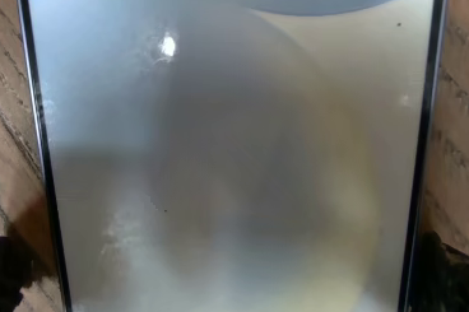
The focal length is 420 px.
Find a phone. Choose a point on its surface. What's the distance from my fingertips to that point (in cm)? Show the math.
Where the fingertips would meet: pixel (217, 260), depth ≈ 9.5 cm
Phone: pixel (233, 5), depth ≈ 7.8 cm
Forward = object depth - fingertip depth = 7.8 - 9.5 = -1.7 cm
Right of the fingertips ≈ 0.3 cm
Down from the fingertips ≈ -5.4 cm
Straight-line distance = √(forward² + right² + down²) = √((-1.7)² + 0.3² + (-5.4)²) = 5.7 cm
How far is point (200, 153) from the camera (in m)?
0.087
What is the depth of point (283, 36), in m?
0.080
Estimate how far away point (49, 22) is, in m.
0.079
